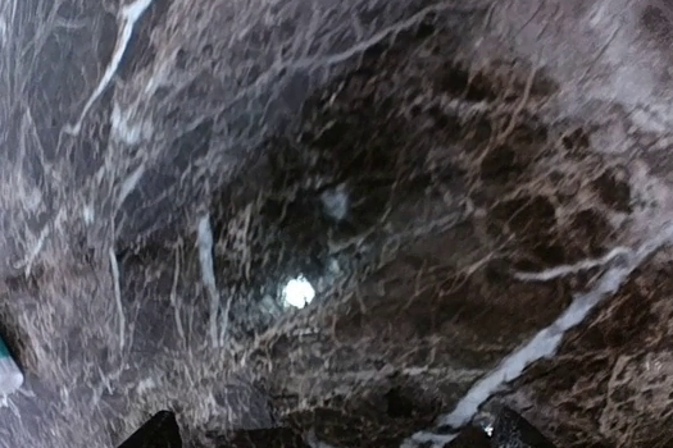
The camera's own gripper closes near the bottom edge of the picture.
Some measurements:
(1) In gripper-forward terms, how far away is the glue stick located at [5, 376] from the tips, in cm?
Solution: roughly 8.3 centimeters
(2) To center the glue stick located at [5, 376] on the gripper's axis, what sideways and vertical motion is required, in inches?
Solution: left by 8.1 inches; down by 3.8 inches
